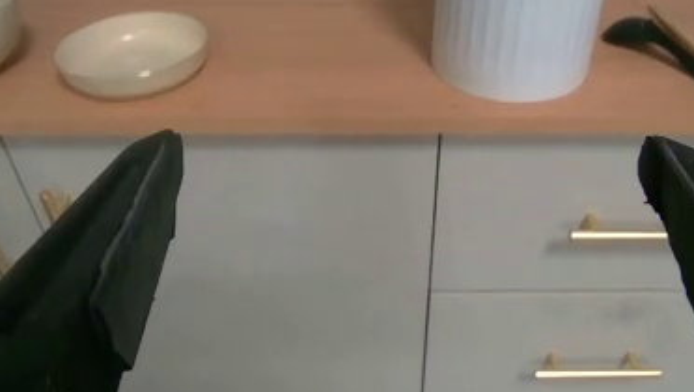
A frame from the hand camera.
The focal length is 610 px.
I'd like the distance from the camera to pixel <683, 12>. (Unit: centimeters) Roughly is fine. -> 60 cm
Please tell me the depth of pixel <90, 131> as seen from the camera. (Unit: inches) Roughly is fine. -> 19 in
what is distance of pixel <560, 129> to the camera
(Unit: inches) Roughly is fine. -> 18 in
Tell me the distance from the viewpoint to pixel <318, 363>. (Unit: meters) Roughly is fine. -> 0.70 m
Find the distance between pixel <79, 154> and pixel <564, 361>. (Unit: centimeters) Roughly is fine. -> 55 cm
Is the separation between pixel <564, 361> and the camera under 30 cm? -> nope
